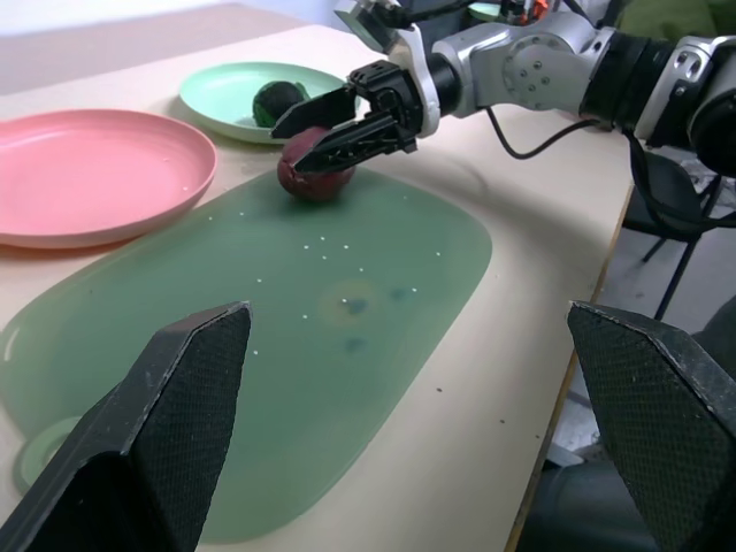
distance camera to the green chunk at (274, 102): 41.3 centimetres
distant one of point (286, 274), point (212, 327): Point (286, 274)
distance from camera to point (188, 163): 38.5 centimetres
depth of point (656, 100): 29.7 centimetres
point (357, 251)/point (474, 351) farther from lens: Point (357, 251)
depth at point (319, 422): 22.2 centimetres
dist the green chunk at (274, 102) to point (319, 422): 30.5 centimetres
